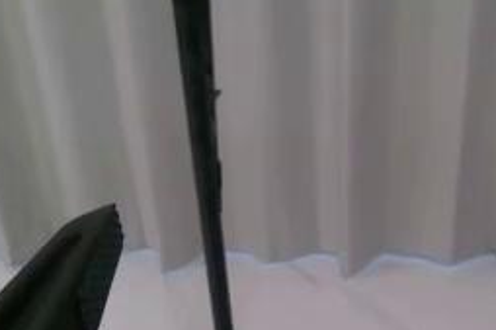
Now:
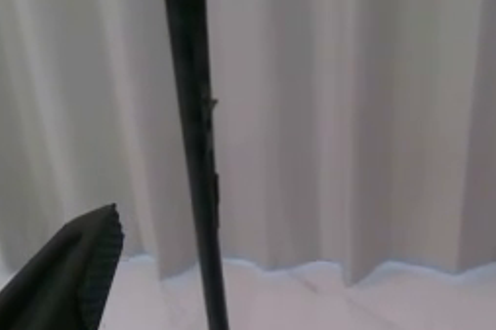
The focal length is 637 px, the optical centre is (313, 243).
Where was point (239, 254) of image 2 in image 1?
[239, 248]
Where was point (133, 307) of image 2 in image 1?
[136, 298]
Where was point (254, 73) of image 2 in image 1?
[254, 70]
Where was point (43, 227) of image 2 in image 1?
[47, 223]
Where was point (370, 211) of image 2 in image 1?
[366, 205]
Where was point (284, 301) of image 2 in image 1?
[283, 292]
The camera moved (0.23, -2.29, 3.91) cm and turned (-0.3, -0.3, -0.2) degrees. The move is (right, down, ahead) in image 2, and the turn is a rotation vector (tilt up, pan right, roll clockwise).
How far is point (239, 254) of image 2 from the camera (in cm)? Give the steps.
Same point in image 1: (239, 248)
Lens distortion: small
Corrected for the turn = (239, 248) rotated by (0.3, 0.3, 0.2) degrees = (242, 244)
Disparity in y = 244 - 254 = -10 px
Pixels from centre = 244 - 243 = 1 px
Depth = (focal length * move down - pixels from centre * move ahead) / disparity = (637 * (-2.29) - 1 * 3.91) / (-10) = (-1458.73 - 3.91) / (-10) = -1462.64 / (-10) = 146.3 cm
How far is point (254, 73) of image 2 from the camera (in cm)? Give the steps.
Same point in image 1: (254, 70)
Lens distortion: small
Corrected for the turn = (254, 70) rotated by (0.3, 0.3, 0.2) degrees = (258, 66)
Disparity in y = 66 - 73 = -7 px, too small to triangulate
Estimated depth ~ 124.3 cm
